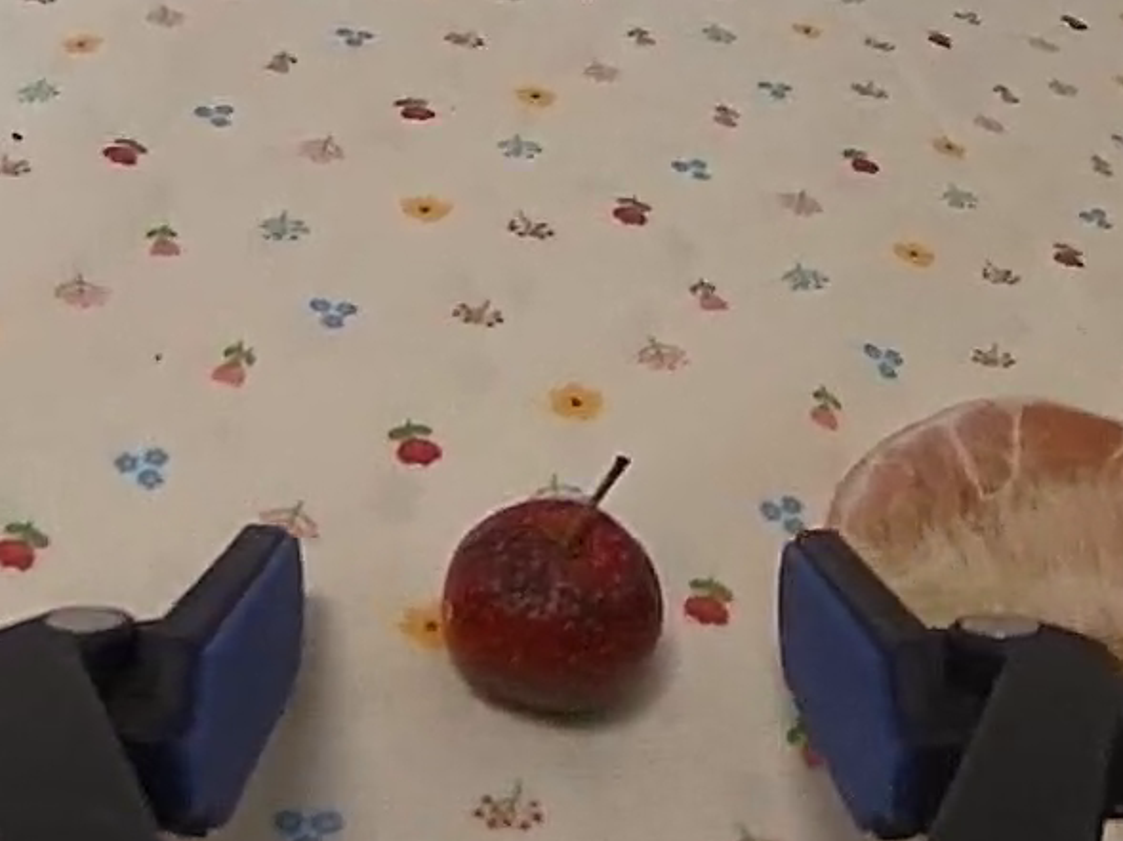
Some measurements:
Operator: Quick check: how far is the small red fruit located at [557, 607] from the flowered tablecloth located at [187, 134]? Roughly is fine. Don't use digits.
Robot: One hundred twenty-six millimetres
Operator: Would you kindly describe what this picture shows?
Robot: A dark red, round fruit with a stem sits between two blue-padded gripper fingers on a cream cloth printed with small flowers and fruits, with a larger pale orange-pink object partly in view at the right.
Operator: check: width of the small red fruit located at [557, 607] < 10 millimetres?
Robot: No
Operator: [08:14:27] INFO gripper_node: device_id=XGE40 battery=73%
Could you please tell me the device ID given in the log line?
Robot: The device ID in the log line is XGE40.
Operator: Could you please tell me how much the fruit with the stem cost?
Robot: Sorry, I can't tell its price.
